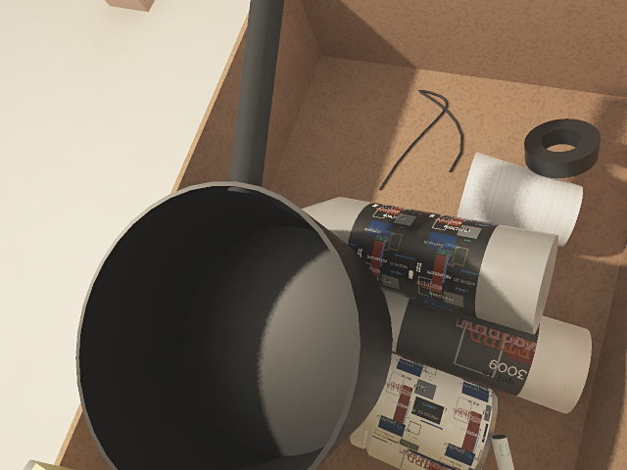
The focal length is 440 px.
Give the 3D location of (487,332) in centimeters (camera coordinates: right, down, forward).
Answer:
(15.0, 8.4, 37.8)

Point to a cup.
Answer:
(519, 198)

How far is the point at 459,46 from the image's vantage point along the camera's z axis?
487 mm

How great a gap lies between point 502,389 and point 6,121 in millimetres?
2520

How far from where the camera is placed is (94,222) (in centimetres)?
183.1

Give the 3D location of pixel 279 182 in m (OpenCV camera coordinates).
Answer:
(-0.043, -0.067, 0.559)

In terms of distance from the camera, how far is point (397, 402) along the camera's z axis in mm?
334

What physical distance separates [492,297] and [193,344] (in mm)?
256

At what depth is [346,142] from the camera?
0.55 meters

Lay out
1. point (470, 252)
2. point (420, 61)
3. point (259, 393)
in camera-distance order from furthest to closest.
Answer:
1. point (420, 61)
2. point (259, 393)
3. point (470, 252)

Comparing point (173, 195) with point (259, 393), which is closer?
point (173, 195)

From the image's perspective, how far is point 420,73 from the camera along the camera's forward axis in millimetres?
548

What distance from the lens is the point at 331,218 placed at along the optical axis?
39.0 cm

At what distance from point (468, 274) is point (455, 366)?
116mm

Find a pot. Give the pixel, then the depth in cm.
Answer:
(231,317), 38.8 cm

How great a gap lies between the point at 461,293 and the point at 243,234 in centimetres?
19.1

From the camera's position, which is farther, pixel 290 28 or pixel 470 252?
pixel 290 28

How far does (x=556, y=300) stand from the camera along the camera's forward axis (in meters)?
0.44

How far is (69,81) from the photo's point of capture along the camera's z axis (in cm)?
210.5
